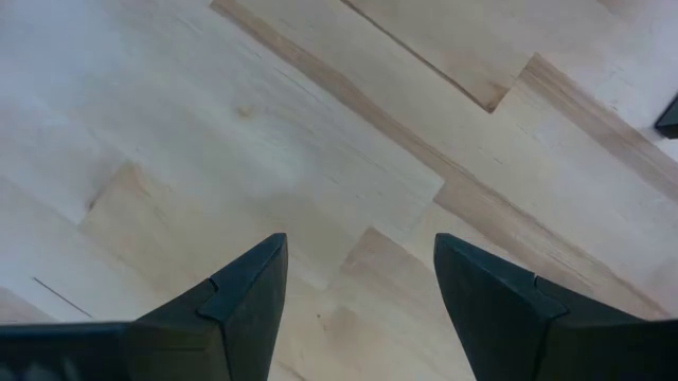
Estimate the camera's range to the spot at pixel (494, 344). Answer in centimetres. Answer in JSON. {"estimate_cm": 7.5}
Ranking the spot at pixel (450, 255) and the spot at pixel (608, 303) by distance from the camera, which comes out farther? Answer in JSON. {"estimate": "spot at pixel (608, 303)"}
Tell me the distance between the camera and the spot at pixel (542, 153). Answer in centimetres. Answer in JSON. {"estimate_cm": 19.0}
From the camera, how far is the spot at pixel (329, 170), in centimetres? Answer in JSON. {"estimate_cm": 18.3}
